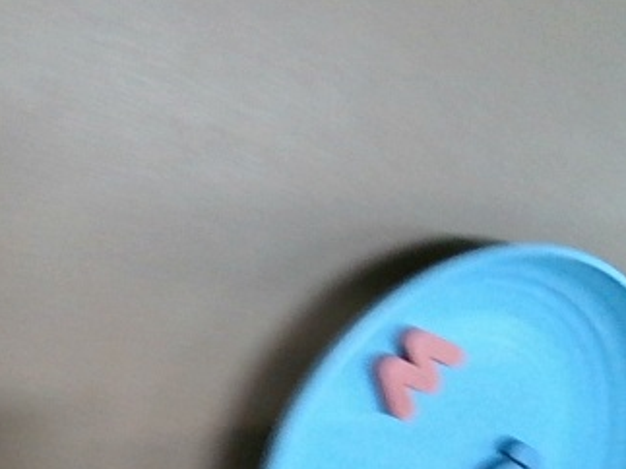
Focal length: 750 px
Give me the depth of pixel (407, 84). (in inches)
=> That's 10.5in.
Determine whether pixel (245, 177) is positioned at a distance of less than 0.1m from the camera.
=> no
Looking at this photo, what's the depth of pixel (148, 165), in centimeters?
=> Roughly 22.5cm.
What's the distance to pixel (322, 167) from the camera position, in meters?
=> Close to 0.255m.
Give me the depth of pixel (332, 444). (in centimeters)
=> Roughly 26.9cm from the viewpoint.
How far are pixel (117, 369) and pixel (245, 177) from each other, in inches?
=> ~2.9in
